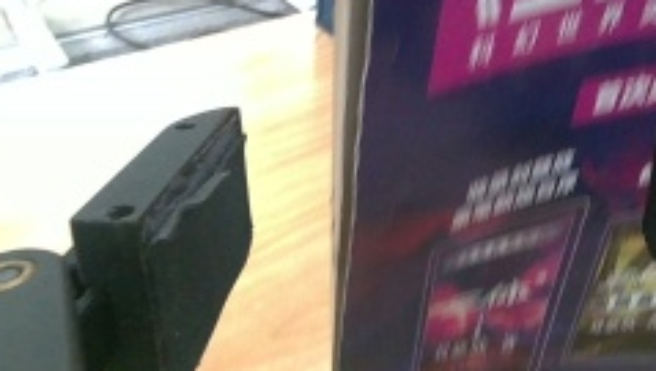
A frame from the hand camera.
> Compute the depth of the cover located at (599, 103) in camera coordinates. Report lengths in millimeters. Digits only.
116
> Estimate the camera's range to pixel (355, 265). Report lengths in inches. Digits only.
5.0
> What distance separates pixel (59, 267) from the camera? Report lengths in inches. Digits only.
2.9
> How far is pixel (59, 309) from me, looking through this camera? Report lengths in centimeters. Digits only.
6.8
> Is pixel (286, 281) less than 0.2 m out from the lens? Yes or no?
No.
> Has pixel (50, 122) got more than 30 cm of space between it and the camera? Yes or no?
Yes.
